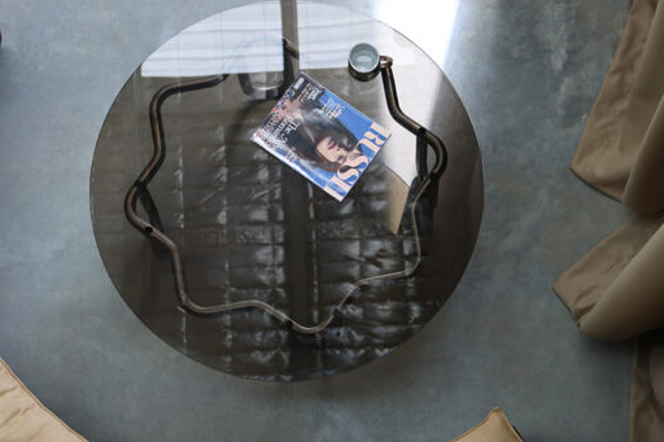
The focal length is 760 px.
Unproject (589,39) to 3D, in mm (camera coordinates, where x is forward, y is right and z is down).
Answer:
(2507, 840, -593)

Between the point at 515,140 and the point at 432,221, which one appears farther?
the point at 515,140

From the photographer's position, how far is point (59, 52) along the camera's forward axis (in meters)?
2.49

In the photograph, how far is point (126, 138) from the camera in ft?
6.88

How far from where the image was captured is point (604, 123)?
2.40 m

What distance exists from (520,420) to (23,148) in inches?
67.8

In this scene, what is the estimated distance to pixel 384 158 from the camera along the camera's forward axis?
206cm

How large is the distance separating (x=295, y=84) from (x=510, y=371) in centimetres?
102

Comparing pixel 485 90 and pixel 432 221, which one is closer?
pixel 432 221

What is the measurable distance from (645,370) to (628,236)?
39cm

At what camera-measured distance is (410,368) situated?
2.23 metres

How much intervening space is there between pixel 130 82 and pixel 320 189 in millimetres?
631

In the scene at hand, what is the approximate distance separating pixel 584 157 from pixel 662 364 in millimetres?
668

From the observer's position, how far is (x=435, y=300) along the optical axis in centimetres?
200

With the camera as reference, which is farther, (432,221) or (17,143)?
(17,143)

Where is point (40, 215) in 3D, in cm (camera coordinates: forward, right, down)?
(235, -90, -2)

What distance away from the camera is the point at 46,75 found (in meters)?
2.47

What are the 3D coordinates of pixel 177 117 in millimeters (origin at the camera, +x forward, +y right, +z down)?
(2110, -431, -289)

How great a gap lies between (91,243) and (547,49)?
1581mm

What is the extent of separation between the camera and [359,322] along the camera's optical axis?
6.53 ft

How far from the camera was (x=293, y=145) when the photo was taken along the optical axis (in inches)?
81.0
